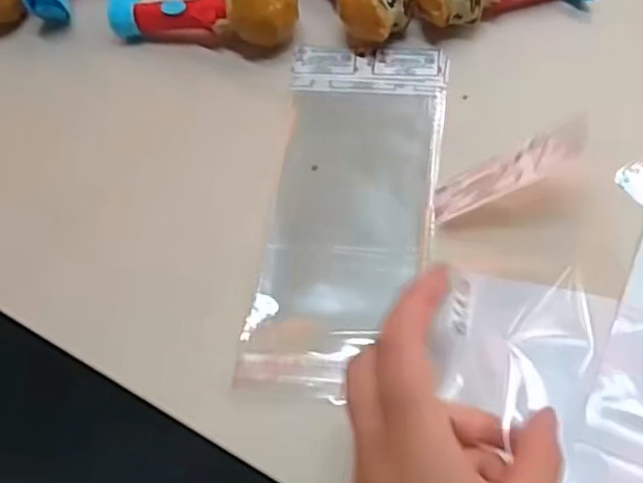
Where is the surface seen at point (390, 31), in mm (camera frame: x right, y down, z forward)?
(51, -141, 462)

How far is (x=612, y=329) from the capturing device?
1.129 ft

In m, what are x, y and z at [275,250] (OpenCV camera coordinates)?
(-0.045, 0.013, 0.794)

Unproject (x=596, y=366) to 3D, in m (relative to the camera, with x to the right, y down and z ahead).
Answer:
(0.148, 0.067, 0.332)

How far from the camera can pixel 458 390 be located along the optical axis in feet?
0.94

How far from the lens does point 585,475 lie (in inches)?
12.24

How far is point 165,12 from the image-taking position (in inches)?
19.13

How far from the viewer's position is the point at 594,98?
0.50 m

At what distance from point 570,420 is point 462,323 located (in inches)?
3.44

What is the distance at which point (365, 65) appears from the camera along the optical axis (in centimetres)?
46.8

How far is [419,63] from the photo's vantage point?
0.46 meters

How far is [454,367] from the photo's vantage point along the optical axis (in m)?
0.29

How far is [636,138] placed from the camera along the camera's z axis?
49.2 cm
